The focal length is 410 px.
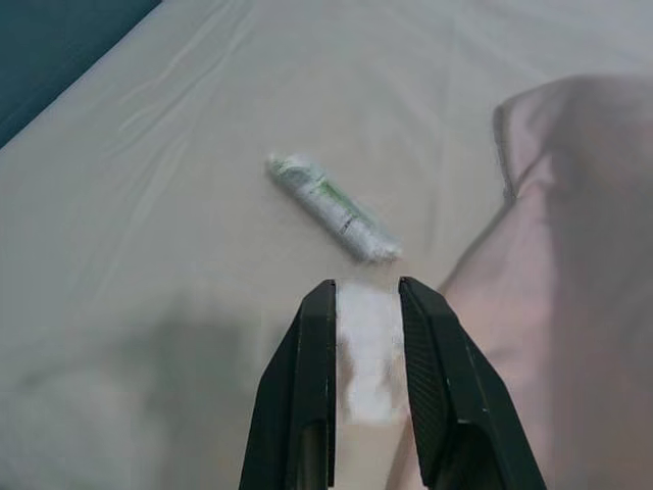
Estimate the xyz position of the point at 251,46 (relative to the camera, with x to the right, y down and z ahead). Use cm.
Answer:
(-8.9, -22.8, 48.2)

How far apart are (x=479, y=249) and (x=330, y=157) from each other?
0.151m

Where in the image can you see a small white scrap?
(367, 357)

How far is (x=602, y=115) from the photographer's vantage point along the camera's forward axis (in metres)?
0.305

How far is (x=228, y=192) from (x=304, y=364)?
0.933 ft

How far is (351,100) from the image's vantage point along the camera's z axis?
42.1 cm

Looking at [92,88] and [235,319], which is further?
[92,88]

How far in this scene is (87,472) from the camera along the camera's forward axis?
0.223 meters

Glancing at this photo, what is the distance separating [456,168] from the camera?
0.361 metres

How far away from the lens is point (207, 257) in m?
0.301

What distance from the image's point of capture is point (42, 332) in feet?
0.868

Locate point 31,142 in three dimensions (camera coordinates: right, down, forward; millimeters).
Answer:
(-263, -88, 366)

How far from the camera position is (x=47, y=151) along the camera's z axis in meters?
0.360

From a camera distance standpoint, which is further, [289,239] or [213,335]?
[289,239]

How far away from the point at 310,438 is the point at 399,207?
28.2cm

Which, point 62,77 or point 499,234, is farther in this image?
point 62,77

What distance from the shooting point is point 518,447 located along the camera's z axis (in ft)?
0.207

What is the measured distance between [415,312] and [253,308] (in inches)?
7.80
